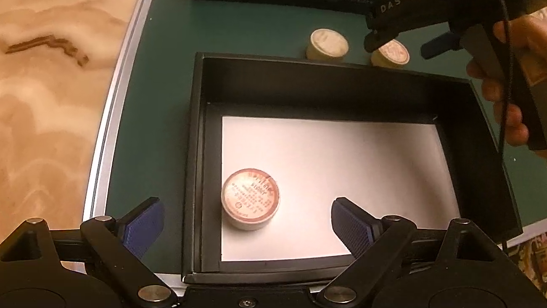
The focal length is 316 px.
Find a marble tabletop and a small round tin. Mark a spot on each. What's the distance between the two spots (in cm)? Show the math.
Marble tabletop: pixel (8, 65), depth ≈ 29.3 cm
Small round tin: pixel (250, 198), depth ≈ 20.9 cm
Gap in the image plane ≈ 31.4 cm
Depth gap = 29.3 - 20.9 = 8.4 cm
Distance = √(gap in the image plane² + depth gap²) = √(31.4² + 8.4²) = 32.5 cm
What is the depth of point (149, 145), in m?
0.252
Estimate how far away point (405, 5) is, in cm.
20.0
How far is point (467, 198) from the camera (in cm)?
24.6
